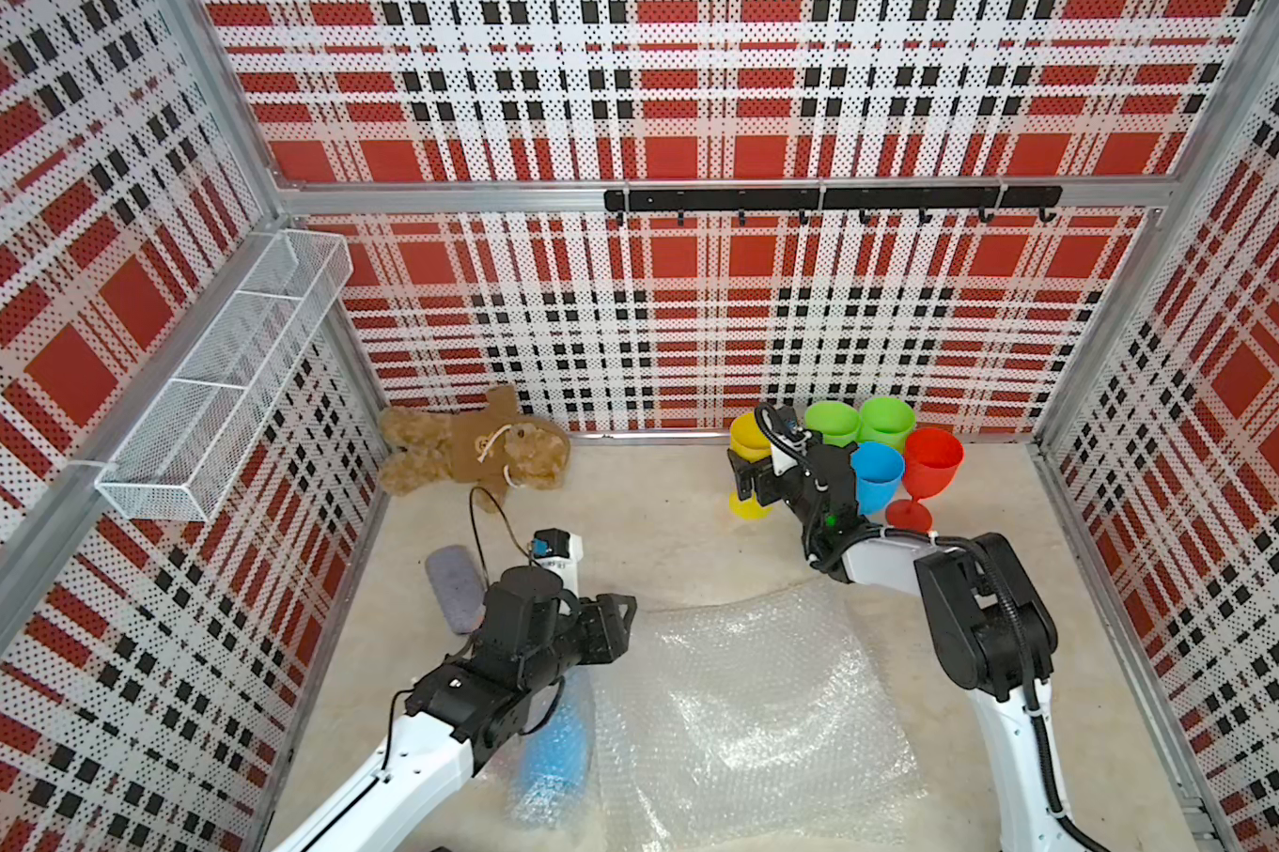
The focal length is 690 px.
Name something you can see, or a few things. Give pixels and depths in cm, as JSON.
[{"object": "empty bubble wrap sheet", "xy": [765, 719], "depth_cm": 86.9}, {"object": "brown teddy bear", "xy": [493, 449], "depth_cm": 111.4}, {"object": "blue glass in bubble wrap", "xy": [553, 764], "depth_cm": 78.7}, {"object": "white wire mesh basket", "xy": [166, 460], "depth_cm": 69.7}, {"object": "black hook rail", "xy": [864, 199], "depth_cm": 90.0}]
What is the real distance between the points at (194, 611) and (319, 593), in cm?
26.2
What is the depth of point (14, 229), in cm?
57.8
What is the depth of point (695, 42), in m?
0.787
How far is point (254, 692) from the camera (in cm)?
88.5
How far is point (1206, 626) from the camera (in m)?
0.899
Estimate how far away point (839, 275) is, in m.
1.045
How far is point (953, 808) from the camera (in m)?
0.847
